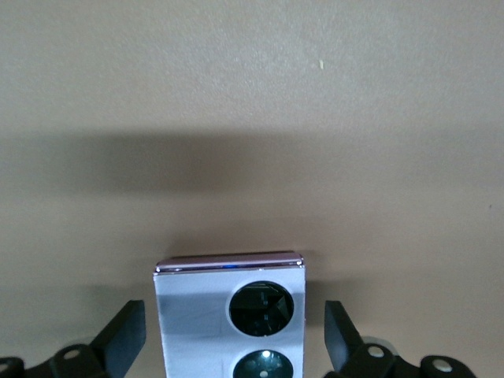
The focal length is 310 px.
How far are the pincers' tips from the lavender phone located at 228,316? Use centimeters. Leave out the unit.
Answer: 1.4
